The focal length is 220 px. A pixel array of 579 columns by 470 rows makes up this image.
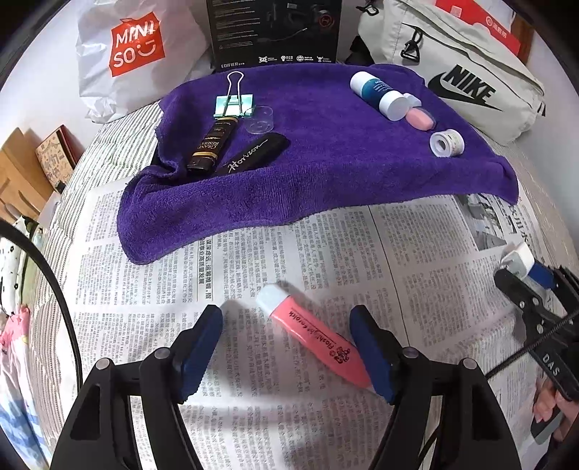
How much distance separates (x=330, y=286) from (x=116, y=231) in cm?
17.5

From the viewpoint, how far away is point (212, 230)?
0.144 m

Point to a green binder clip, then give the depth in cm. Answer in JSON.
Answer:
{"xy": [233, 103], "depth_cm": 19.1}

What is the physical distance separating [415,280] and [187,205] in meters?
0.151

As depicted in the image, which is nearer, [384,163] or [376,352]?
[376,352]

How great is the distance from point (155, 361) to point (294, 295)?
8.3cm

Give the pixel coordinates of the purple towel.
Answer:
(325,155)

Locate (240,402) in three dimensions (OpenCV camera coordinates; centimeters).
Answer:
(-2.4, 8.0, 9.6)

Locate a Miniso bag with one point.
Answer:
(133, 54)

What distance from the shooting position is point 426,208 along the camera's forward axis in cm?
15.4

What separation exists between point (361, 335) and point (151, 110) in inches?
14.96

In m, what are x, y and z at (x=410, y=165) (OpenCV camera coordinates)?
(0.084, -0.058, 0.126)

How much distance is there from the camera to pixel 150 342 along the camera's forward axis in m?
0.111

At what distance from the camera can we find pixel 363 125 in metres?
0.192

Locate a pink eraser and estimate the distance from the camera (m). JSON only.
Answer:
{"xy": [419, 119], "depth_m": 0.185}

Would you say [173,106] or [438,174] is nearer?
[438,174]

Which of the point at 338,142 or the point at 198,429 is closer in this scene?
the point at 198,429

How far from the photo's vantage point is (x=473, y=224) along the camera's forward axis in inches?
5.82

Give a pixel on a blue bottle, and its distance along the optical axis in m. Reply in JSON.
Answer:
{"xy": [378, 94], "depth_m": 0.185}

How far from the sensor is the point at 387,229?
145 mm

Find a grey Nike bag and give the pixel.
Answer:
(460,72)

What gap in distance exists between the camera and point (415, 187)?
0.143m

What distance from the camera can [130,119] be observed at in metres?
0.240
